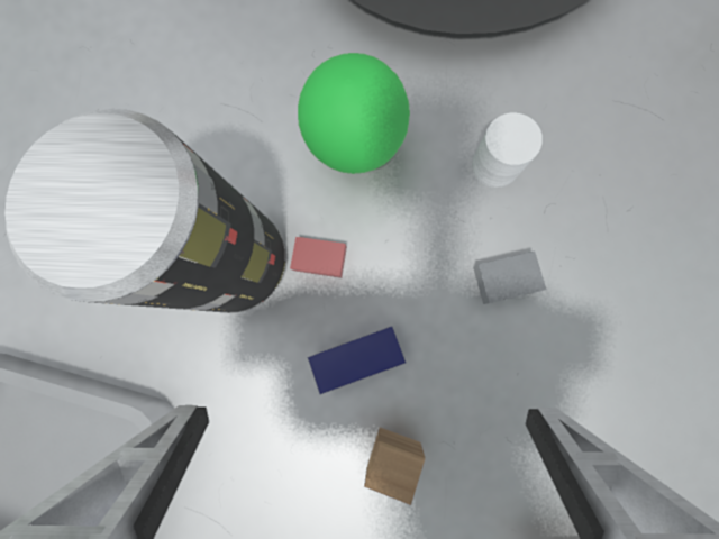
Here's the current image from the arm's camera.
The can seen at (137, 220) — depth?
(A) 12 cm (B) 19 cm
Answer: (A)
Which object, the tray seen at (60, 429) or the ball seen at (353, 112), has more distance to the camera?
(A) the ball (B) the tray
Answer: (B)
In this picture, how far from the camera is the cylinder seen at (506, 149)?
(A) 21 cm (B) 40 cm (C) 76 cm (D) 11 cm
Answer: (A)
